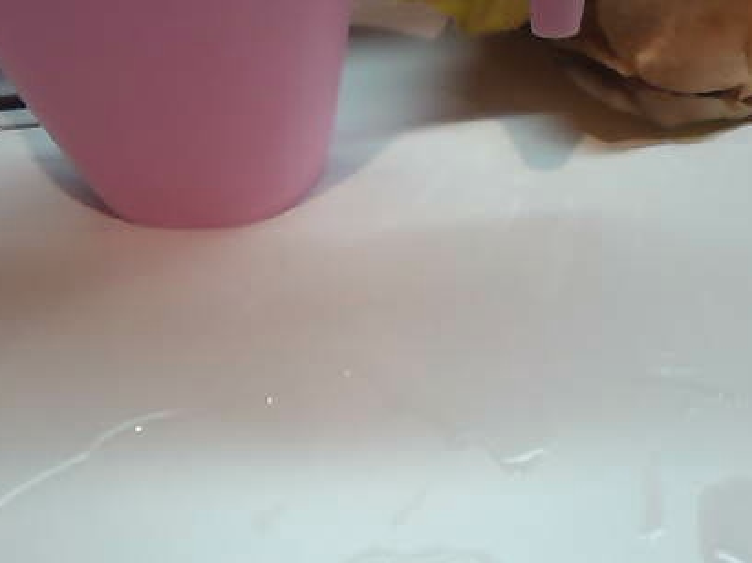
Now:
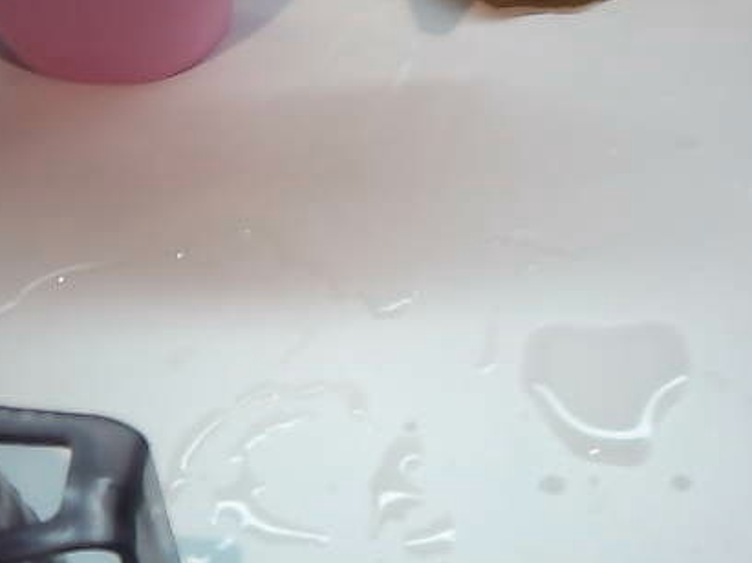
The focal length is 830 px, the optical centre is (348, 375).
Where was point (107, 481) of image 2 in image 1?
moved
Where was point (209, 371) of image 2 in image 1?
[304, 535]
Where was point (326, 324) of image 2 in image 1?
[444, 478]
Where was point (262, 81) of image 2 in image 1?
[360, 220]
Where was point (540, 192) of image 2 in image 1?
[689, 325]
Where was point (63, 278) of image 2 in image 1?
[139, 427]
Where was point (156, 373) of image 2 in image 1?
[241, 537]
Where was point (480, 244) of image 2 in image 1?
[623, 383]
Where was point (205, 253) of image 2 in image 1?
[300, 397]
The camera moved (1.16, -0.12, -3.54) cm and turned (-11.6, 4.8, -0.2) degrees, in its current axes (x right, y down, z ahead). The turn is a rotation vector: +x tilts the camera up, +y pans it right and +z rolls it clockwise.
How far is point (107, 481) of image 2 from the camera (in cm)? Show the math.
In image 1: it moved, so can't triangulate
Estimated depth ~ 10.8 cm
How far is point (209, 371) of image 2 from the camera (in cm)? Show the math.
In image 1: (304, 535)
Lens distortion: small
Corrected for the turn = (304, 535) rotated by (11.6, -4.8, 0.2) degrees = (235, 365)
Disparity in x = 235 - 209 = 26 px
Pixels from centre = 235 - 348 = -113 px
Depth = (focal length * move right - pixels from centre * move ahead) / disparity = (830 * 1.16 - (-113) * (-3.54)) / 26 = (962.8 - 400.02) / 26 = 562.78 / 26 = 21.6 cm
